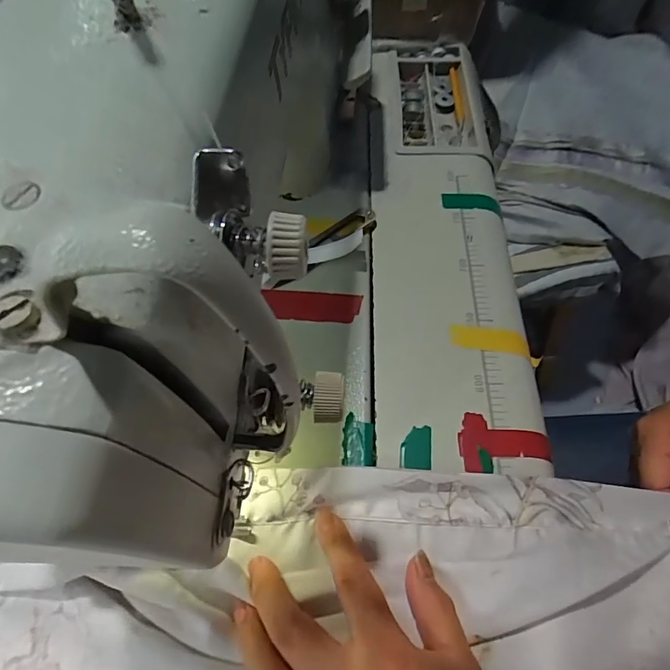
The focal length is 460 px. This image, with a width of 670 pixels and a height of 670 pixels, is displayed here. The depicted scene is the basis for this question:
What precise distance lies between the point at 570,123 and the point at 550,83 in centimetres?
8.7

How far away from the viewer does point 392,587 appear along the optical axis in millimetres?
247

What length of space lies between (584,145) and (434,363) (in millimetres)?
627

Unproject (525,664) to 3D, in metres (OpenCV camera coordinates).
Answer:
(0.096, 0.167, 0.232)

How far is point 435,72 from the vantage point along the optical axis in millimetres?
512

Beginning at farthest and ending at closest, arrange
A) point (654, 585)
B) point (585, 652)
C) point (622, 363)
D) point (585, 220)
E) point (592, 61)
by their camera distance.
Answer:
1. point (622, 363)
2. point (592, 61)
3. point (585, 220)
4. point (654, 585)
5. point (585, 652)

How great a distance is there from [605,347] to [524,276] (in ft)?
1.671

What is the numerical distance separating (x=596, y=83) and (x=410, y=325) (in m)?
0.763

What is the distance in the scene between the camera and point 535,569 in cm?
24.1

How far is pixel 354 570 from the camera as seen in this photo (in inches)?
9.15

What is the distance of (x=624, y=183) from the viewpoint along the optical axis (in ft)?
2.705

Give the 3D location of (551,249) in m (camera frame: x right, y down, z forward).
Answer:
(0.372, -0.147, 0.784)

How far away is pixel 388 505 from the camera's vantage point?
0.269 m

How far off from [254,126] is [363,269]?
0.128 metres

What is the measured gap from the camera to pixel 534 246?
31.46 inches

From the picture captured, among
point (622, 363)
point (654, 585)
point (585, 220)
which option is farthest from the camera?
point (622, 363)

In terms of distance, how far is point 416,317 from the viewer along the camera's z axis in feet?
1.616

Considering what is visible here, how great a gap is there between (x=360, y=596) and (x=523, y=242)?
0.722 meters

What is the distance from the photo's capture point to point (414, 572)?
0.242m

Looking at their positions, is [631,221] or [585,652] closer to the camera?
[585,652]

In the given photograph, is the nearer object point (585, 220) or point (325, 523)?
point (325, 523)

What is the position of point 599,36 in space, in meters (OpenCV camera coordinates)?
(0.585, -0.660, 1.012)

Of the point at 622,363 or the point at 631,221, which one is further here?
the point at 622,363
